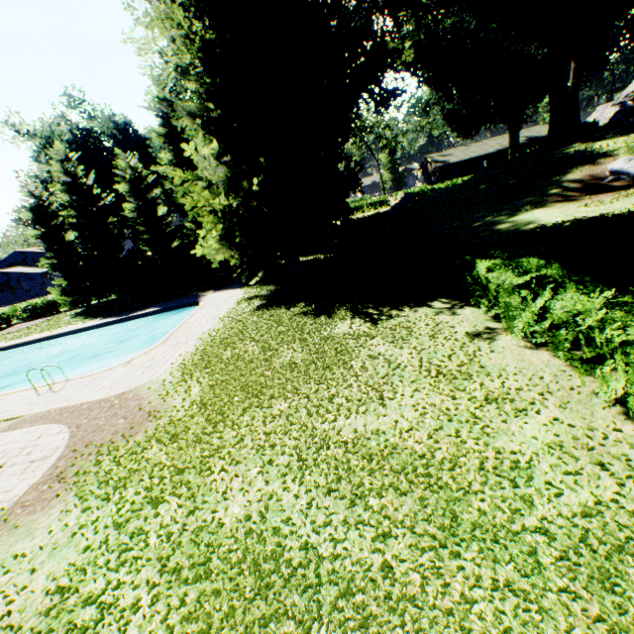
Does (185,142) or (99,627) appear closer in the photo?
(99,627)

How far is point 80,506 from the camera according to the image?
6621 mm

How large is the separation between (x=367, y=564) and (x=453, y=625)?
44.3 inches

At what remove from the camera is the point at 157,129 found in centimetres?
2492

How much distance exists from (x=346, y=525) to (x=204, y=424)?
15.7 feet

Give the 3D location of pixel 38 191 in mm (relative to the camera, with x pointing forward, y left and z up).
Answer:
(28969, 25483, 11452)

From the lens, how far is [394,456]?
19.1 feet

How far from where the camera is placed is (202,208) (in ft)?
63.7

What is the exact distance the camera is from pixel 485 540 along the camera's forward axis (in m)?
4.20

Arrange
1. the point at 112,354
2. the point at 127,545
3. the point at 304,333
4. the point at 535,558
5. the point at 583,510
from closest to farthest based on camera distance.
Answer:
the point at 535,558
the point at 583,510
the point at 127,545
the point at 304,333
the point at 112,354

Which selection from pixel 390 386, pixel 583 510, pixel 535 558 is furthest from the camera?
pixel 390 386

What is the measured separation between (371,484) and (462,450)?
67.6 inches

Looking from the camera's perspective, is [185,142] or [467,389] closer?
[467,389]

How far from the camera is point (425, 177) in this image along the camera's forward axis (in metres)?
63.5

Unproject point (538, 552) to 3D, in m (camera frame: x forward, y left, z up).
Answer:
(3.94, -2.75, -2.92)

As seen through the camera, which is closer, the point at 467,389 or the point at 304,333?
the point at 467,389

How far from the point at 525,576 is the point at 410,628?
149 cm

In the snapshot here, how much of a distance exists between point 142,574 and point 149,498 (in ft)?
5.10

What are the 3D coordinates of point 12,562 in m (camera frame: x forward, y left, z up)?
(5.75, 5.53, -4.45)

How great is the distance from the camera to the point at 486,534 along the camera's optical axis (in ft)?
14.0

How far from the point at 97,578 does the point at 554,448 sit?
299 inches

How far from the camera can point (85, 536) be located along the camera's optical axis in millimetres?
5879

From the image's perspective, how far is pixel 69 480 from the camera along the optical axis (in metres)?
7.50
